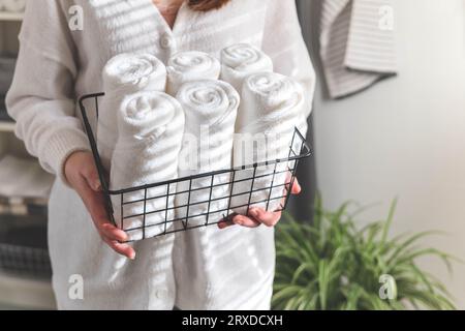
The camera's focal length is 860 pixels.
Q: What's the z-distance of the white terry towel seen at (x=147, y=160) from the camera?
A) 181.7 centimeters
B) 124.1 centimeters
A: B) 124.1 centimeters
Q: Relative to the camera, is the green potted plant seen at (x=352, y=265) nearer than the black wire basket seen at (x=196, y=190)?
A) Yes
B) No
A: B) No
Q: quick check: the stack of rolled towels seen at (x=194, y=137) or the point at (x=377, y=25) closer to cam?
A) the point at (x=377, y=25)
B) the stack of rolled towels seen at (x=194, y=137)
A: B) the stack of rolled towels seen at (x=194, y=137)
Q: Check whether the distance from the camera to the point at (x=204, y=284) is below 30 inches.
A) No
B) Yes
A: A) No
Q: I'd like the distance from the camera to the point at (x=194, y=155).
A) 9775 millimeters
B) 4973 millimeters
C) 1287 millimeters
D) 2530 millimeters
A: C) 1287 millimeters
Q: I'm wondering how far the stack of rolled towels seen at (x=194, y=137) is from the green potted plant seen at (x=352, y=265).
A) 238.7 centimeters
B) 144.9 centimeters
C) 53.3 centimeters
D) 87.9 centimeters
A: D) 87.9 centimeters
